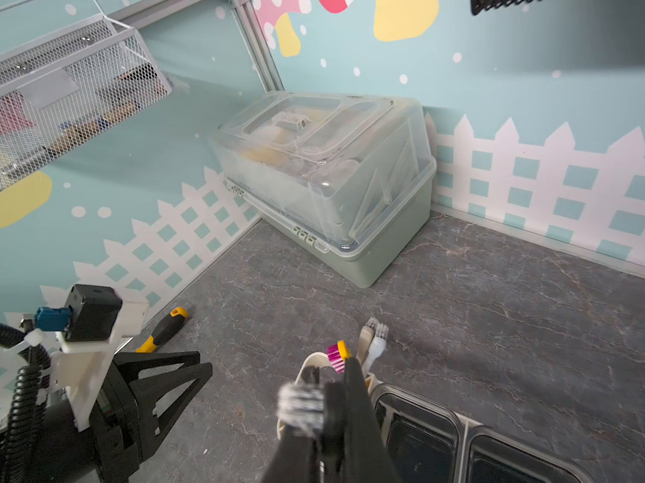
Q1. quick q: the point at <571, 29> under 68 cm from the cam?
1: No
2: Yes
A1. 2

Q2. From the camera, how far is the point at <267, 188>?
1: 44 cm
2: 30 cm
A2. 1

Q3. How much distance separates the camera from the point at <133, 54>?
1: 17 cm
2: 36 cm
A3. 2

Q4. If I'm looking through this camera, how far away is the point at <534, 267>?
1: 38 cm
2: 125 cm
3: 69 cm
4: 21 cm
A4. 1

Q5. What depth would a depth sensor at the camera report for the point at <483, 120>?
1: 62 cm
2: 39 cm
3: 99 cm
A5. 2

